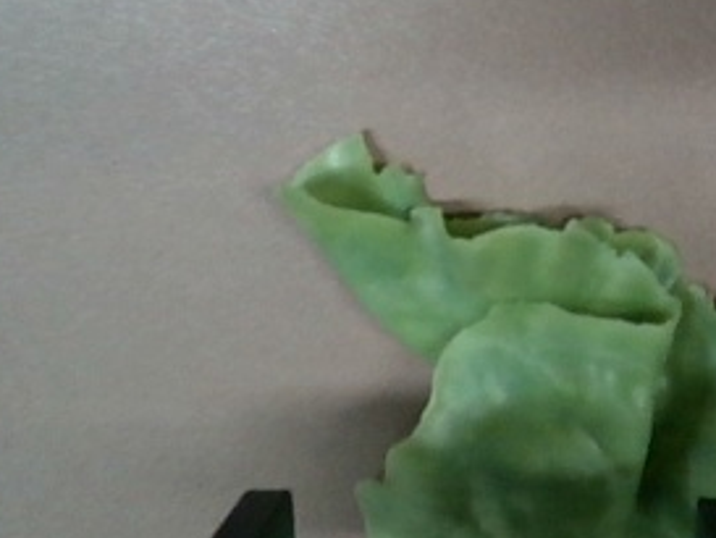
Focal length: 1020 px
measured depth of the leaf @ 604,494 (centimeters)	16.3
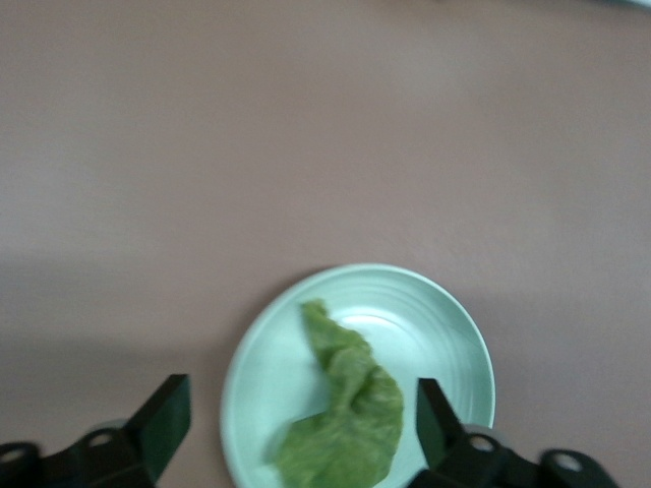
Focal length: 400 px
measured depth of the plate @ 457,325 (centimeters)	30.1
